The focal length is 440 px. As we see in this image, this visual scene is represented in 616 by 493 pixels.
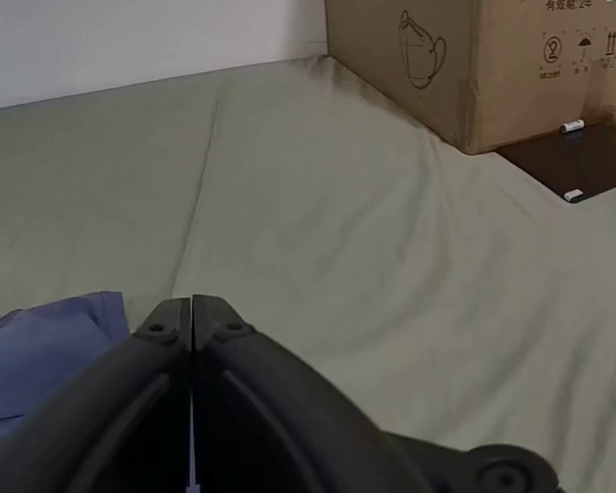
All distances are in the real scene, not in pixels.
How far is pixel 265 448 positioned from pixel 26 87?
3.617 feet

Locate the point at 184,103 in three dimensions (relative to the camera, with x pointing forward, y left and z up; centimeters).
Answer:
(80.7, 23.8, 27.6)

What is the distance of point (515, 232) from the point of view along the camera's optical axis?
0.480 m

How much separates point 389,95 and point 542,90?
302 millimetres

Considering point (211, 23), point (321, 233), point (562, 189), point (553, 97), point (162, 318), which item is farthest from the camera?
point (211, 23)

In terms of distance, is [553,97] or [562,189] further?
[553,97]

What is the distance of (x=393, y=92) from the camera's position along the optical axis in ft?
2.615

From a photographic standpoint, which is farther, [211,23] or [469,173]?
[211,23]

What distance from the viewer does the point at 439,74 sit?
0.639 m

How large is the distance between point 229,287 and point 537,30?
53.4 centimetres

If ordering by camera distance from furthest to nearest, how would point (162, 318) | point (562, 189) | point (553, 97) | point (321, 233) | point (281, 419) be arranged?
point (553, 97) > point (562, 189) > point (321, 233) > point (162, 318) > point (281, 419)

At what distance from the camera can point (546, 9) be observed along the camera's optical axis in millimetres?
524

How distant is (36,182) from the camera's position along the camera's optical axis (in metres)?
0.569

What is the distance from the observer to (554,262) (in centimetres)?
43.9

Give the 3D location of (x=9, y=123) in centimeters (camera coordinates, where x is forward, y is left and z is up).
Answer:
(76.8, 63.2, 23.7)

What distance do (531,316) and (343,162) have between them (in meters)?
0.330

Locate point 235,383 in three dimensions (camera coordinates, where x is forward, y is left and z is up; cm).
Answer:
(8.4, 1.3, -2.7)

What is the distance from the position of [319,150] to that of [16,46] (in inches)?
30.34

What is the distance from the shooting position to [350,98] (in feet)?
2.648

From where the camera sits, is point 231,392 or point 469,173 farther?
point 469,173

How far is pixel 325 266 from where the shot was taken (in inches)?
17.61

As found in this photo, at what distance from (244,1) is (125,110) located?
406 millimetres

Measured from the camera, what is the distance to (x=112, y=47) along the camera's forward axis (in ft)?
2.889
